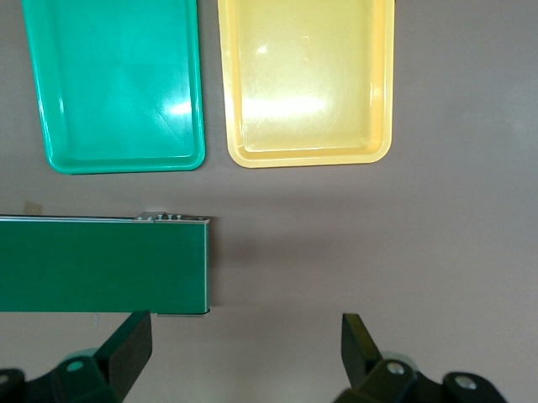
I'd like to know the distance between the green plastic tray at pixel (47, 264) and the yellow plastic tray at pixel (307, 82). Approx. 19.6 in
